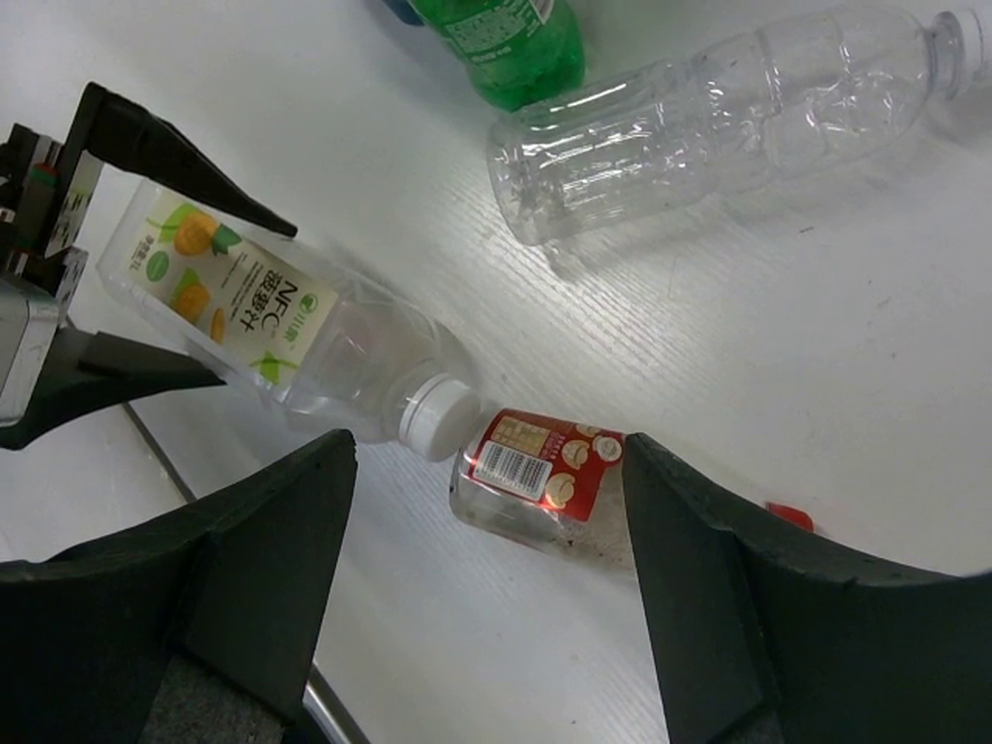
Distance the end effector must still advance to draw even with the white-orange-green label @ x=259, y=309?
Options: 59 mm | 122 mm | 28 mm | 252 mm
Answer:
122 mm
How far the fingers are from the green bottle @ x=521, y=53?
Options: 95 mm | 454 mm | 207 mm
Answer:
207 mm
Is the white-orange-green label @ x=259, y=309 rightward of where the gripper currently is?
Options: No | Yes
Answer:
No
